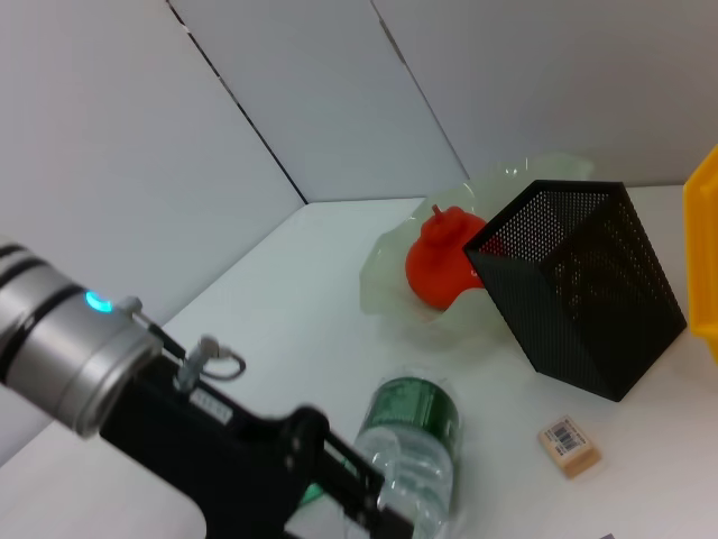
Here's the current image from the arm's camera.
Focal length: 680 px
[INFO] farthest of the orange and the bottle: The orange.
[INFO] the eraser measured width: 0.02 metres.
